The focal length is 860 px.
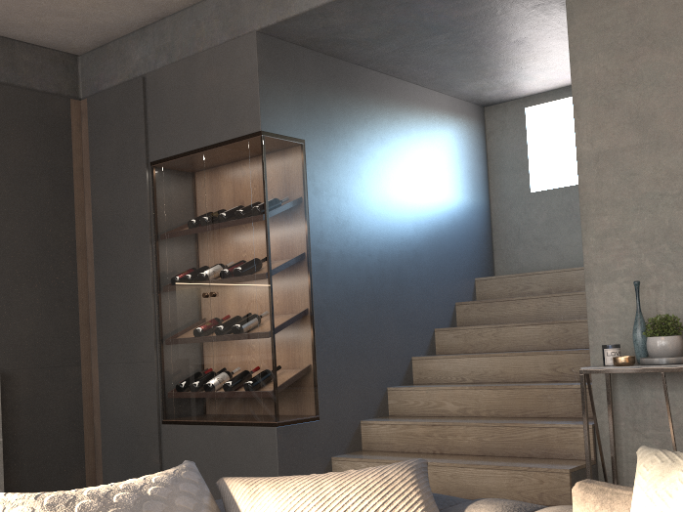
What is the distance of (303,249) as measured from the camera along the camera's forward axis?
4.98 metres

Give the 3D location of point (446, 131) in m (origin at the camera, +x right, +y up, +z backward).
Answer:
(0.76, 0.90, -6.25)

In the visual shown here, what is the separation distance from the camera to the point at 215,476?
196 inches

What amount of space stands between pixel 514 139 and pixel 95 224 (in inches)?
122

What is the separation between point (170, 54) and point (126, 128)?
22.9 inches

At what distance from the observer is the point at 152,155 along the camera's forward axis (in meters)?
5.45

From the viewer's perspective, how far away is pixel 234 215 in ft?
16.3

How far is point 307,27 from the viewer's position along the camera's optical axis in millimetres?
4874

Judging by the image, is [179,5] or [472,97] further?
[472,97]

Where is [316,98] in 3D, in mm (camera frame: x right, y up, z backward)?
(-149, 937, -5207)

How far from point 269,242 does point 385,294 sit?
105 centimetres

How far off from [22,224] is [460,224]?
117 inches

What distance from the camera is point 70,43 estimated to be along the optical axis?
228 inches

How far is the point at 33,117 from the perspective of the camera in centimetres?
569

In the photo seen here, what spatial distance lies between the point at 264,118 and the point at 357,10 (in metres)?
0.77

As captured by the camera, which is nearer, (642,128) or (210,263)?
(642,128)

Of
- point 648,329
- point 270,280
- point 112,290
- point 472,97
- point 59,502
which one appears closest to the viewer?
point 59,502

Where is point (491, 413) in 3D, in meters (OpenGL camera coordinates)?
(0.87, -0.91, -4.92)

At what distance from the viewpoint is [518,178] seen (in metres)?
6.48

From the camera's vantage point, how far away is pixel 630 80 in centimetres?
420

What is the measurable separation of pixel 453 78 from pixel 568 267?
1572mm

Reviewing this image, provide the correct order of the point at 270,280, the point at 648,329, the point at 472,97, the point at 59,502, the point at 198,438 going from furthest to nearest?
the point at 472,97 > the point at 198,438 > the point at 270,280 > the point at 648,329 > the point at 59,502

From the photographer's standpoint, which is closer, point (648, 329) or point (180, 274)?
point (648, 329)
